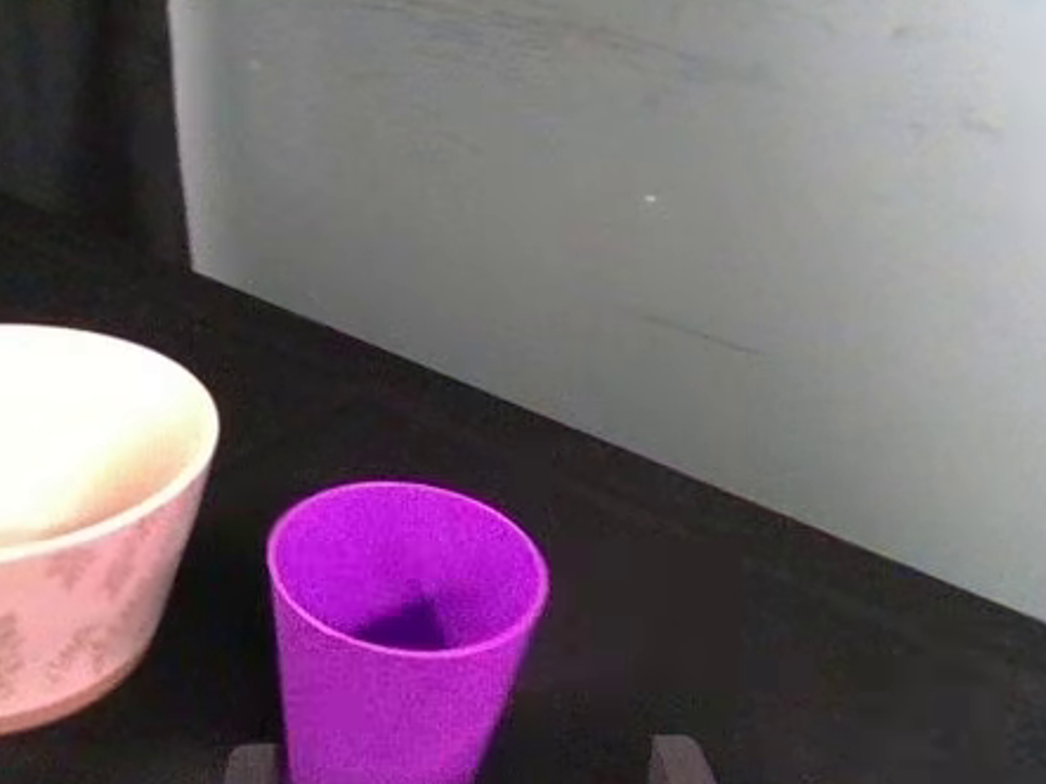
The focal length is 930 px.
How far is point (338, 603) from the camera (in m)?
0.248
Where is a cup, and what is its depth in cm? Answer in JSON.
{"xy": [409, 586], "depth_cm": 25.3}
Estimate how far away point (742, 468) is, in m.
0.730
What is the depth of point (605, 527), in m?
0.385
